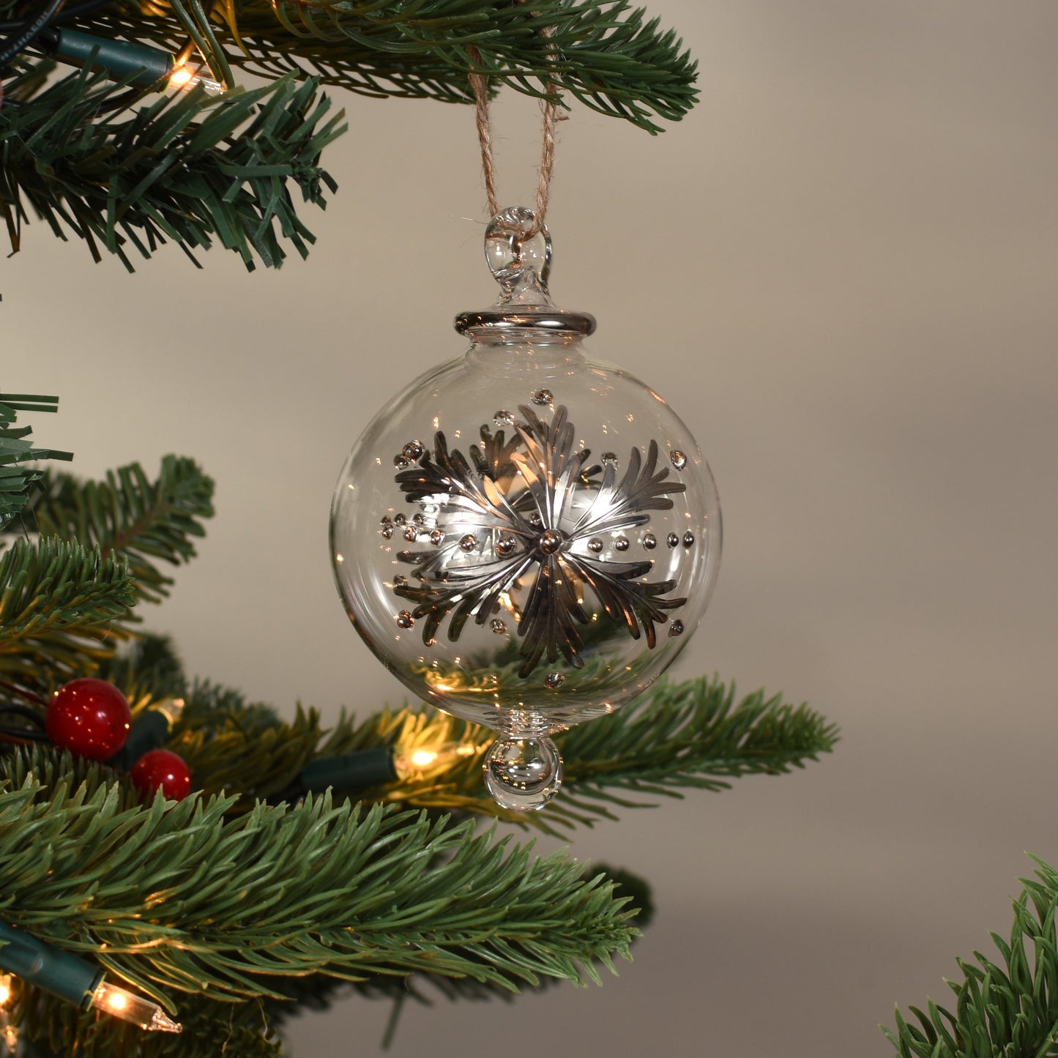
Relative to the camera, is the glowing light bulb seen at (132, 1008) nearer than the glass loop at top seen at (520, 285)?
yes

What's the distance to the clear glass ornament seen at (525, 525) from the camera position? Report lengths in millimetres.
338 mm

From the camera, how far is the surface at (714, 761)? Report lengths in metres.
0.471 m

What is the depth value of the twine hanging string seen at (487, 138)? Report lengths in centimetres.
35.4 cm

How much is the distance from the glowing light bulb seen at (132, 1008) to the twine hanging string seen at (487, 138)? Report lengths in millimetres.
171 mm

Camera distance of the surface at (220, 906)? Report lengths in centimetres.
29.4 cm

